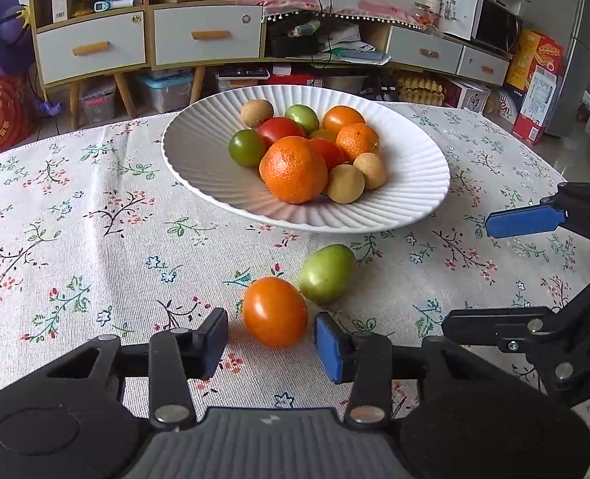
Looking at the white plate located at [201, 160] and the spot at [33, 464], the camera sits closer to the spot at [33, 464].
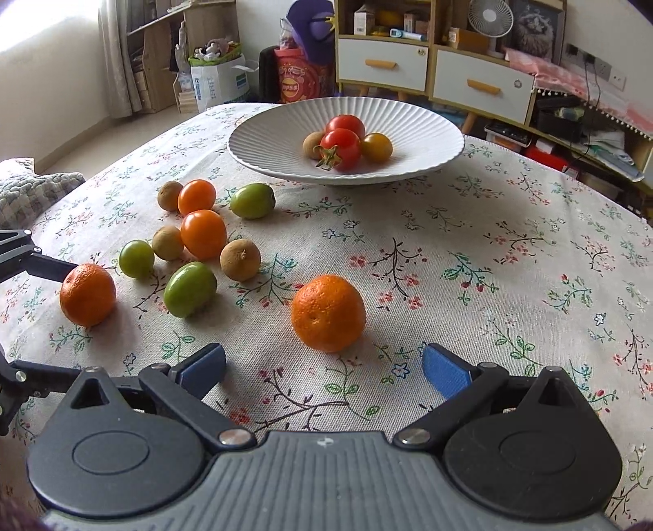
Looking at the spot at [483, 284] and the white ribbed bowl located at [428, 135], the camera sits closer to the spot at [483, 284].
